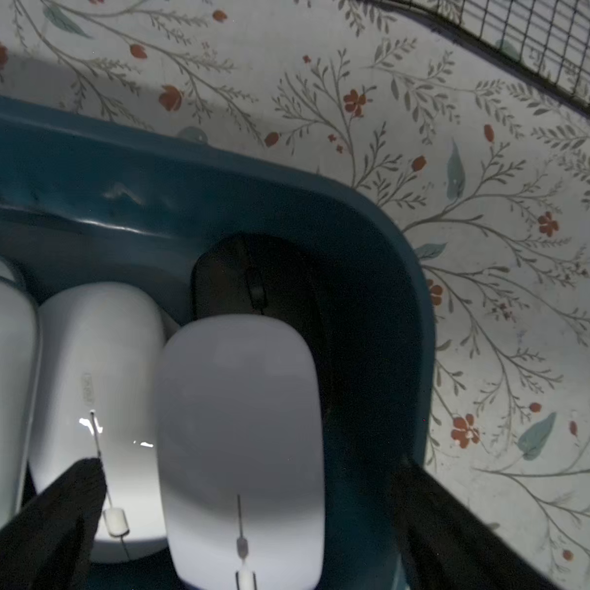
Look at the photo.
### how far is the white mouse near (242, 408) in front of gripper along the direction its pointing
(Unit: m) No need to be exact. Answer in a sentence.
Depth-wise, along the approach, the white mouse near (242, 408) lies in front of the fingers by 0.02 m.

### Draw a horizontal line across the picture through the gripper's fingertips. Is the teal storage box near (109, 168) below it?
No.

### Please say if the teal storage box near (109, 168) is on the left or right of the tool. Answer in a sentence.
Measured against the claw, the teal storage box near (109, 168) lies left.

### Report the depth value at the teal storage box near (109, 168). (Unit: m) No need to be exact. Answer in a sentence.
From the lens, the teal storage box near (109, 168) is about 0.11 m away.

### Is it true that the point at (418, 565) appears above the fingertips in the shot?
No.

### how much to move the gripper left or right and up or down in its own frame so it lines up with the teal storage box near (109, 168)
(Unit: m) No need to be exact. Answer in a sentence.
To line the gripper up with the teal storage box near (109, 168) in its own frame, it should move 0.05 m to the left and 0.07 m up.

